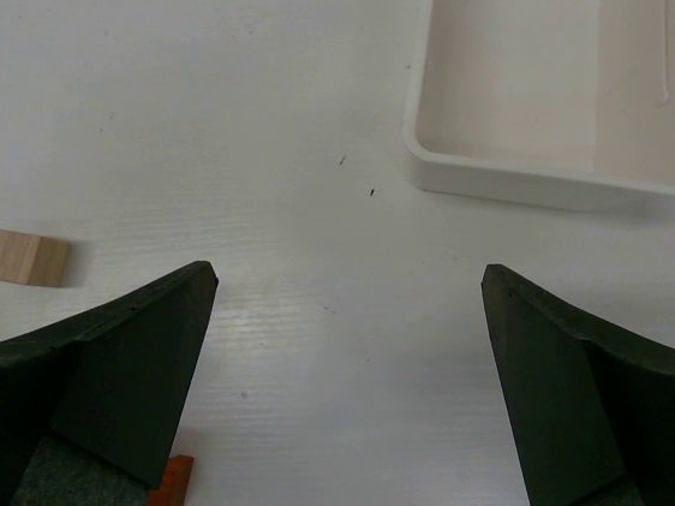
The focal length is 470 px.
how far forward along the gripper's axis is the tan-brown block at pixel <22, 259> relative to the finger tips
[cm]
Around 7.3 centimetres to go.
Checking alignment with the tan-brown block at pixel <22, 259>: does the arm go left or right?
I'd say left.
